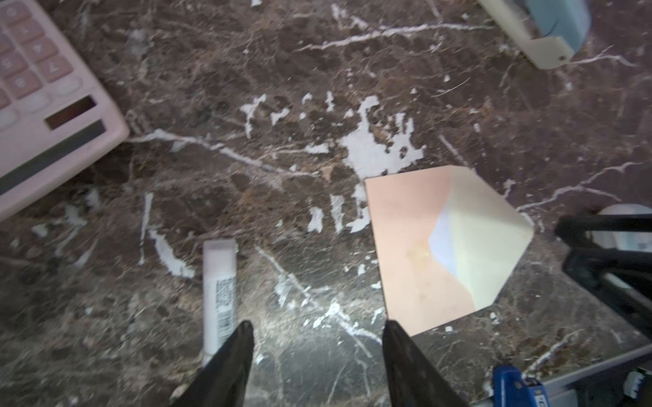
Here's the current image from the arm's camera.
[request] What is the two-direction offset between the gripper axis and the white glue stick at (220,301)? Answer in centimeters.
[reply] left by 7.3 centimeters; down by 5.6 centimeters
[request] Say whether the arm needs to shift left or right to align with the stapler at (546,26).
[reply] right
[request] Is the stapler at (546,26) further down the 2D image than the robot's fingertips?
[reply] no
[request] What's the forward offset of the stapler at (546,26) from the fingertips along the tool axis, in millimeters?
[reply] roughly 276 millimeters
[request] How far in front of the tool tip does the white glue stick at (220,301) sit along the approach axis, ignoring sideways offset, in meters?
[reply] roughly 0.066 meters
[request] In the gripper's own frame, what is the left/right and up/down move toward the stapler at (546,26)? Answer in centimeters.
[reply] right by 28.7 centimeters; up by 14.4 centimeters
